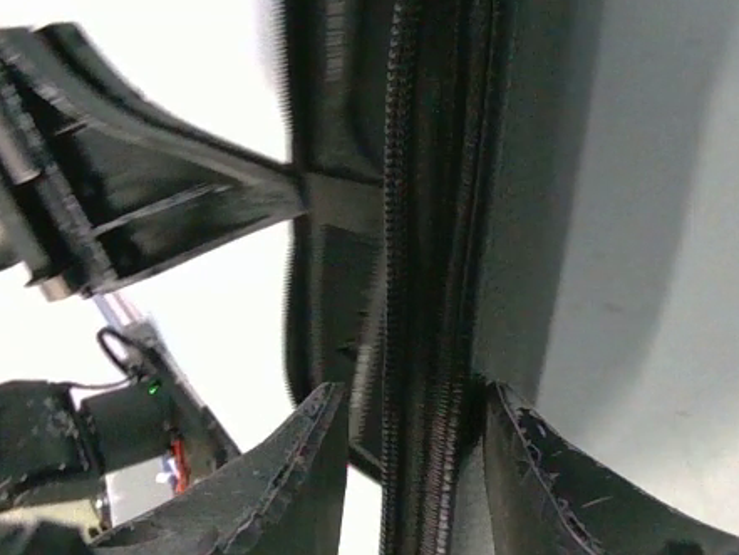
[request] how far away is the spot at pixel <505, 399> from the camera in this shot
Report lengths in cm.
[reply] 12.4
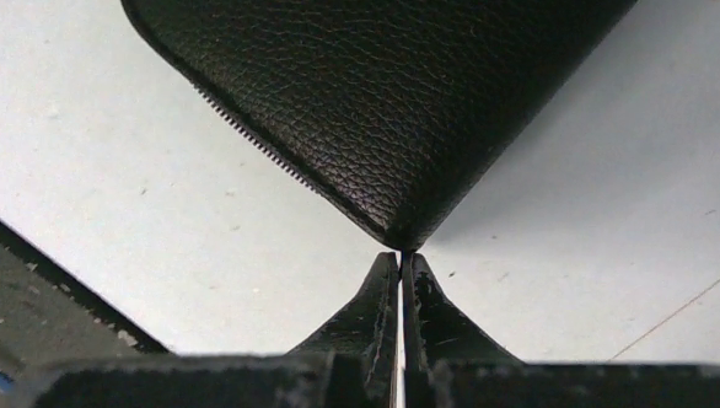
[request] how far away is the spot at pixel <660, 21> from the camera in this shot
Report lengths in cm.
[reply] 12.0
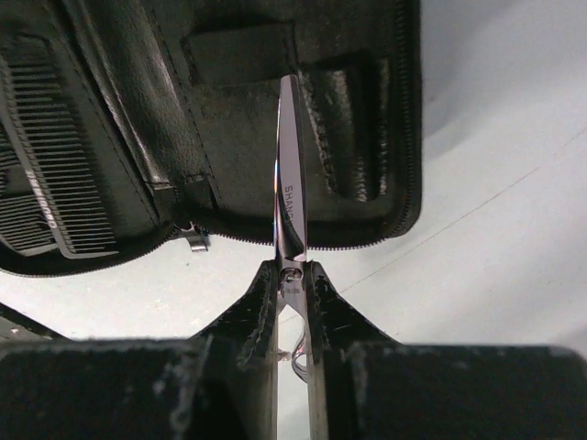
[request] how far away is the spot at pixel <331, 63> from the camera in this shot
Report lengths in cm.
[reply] 14.7
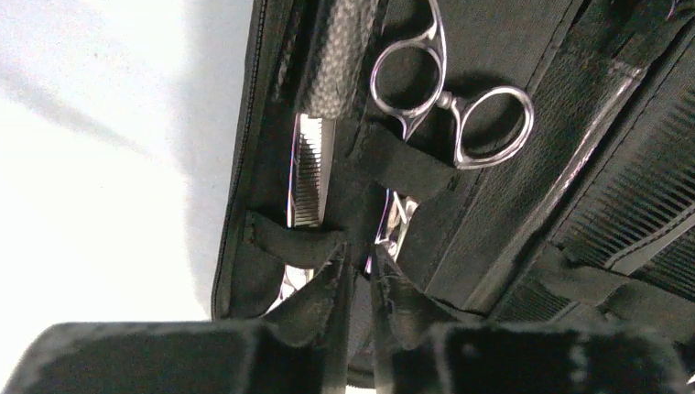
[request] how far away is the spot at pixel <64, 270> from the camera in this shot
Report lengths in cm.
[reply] 19.9
